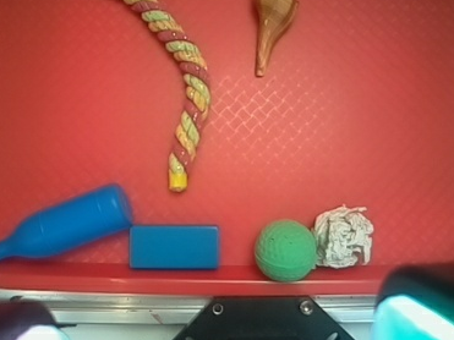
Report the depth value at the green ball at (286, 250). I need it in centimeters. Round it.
approx. 27 centimeters
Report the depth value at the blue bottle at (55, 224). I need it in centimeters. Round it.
approx. 26 centimeters
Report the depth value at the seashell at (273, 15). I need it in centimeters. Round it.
approx. 30 centimeters
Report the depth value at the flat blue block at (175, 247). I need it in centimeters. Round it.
approx. 28 centimeters
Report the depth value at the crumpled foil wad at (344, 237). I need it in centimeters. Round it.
approx. 28 centimeters
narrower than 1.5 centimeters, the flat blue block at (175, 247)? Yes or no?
no
